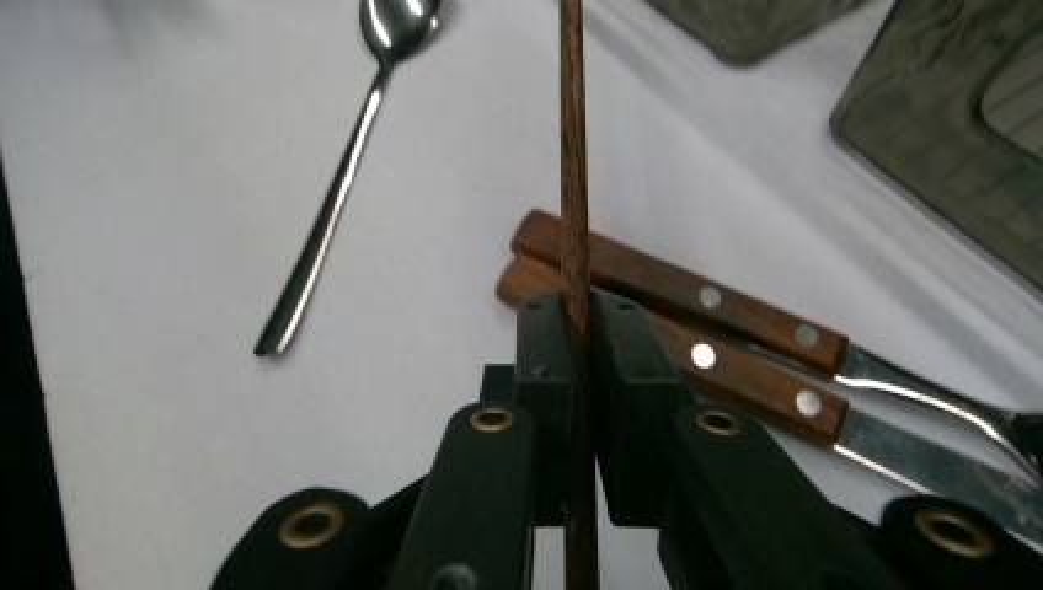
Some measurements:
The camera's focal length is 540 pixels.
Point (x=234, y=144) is 0 centimeters above the table.
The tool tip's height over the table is 4 centimeters.
